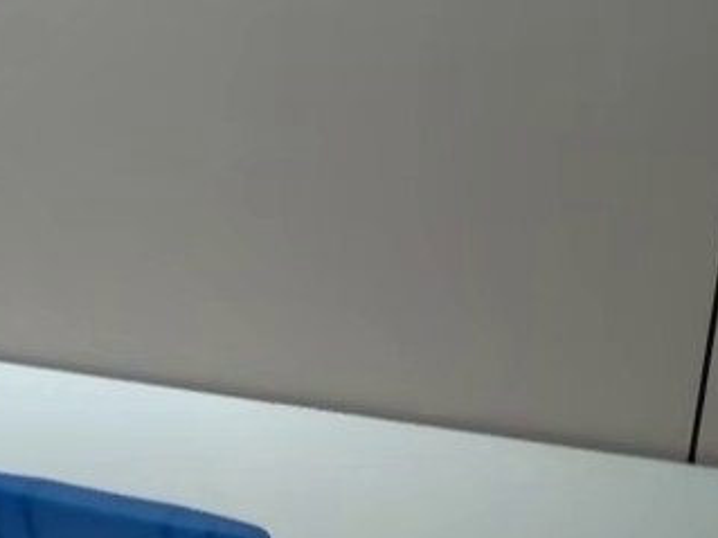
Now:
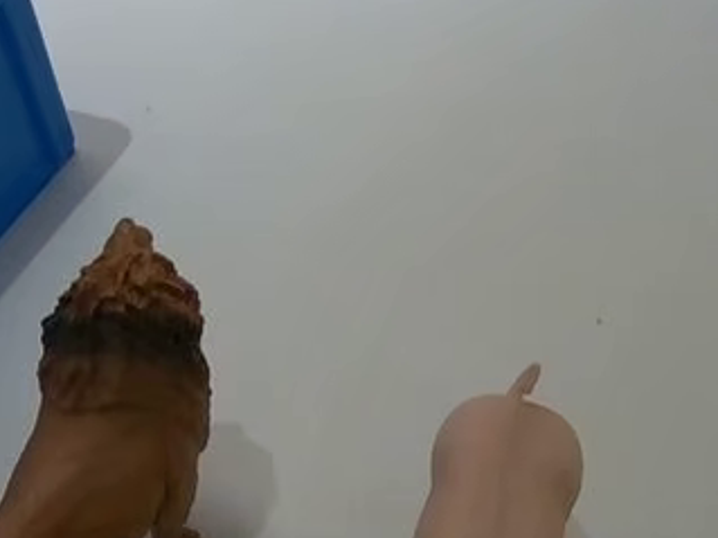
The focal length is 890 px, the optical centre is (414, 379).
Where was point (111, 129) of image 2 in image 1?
out of view
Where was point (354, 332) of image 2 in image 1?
out of view
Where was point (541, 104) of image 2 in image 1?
out of view
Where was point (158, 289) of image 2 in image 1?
out of view
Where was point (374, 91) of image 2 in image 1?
out of view
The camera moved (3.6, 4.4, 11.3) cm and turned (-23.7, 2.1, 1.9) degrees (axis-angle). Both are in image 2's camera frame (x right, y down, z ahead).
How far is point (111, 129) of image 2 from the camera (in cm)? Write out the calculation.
In image 1: out of view, so can't triangulate
Estimated depth ≈ 31.9 cm
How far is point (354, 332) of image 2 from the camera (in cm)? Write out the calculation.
In image 1: out of view, so can't triangulate
Estimated depth ≈ 25.2 cm
